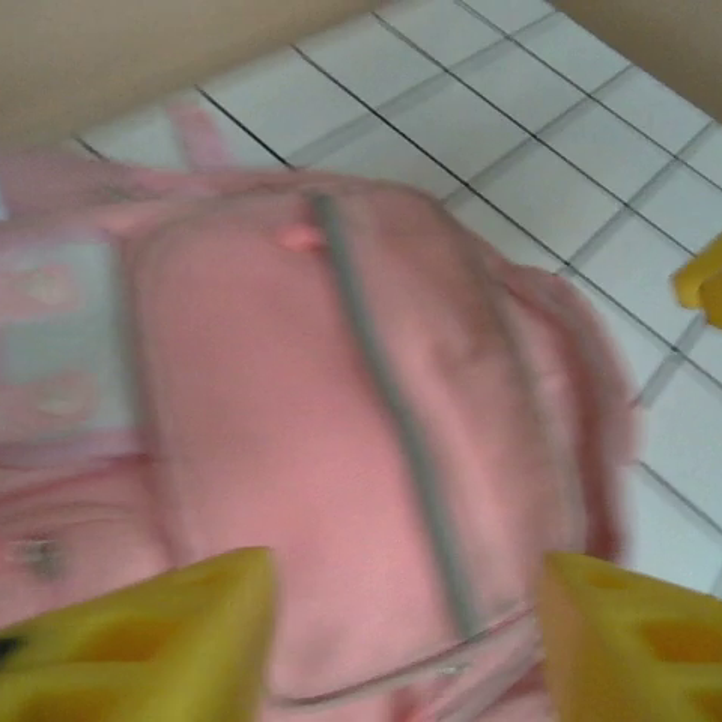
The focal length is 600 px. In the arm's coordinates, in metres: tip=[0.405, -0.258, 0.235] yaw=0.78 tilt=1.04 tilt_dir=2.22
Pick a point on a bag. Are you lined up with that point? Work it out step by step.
Bag: pixel (294, 406)
Spot straight below the gripper: (315, 668)
Gap right in the image ≈ -0.017 m
Gap up in the image ≈ 0.096 m
Image right, in the arm's axes = (cos(yaw), sin(yaw)) = (cos(0.78), sin(0.78)) = (0.711, 0.703)
Image up, in the arm's axes = (-sin(yaw), cos(yaw)) = (-0.703, 0.711)
Move = gap right × image right + gap up × image up = -0.017 × (0.711, 0.703) + 0.096 × (-0.703, 0.711) = (-0.080, 0.056) m
New position = tip + move = (0.405, -0.258) + (-0.080, 0.056) = (0.325, -0.202) m
Distance to move = √((-0.080)² + 0.056²) = 0.098 m
Lined up (within 0.02 m)? 0.098 ≥ 0.02, so no
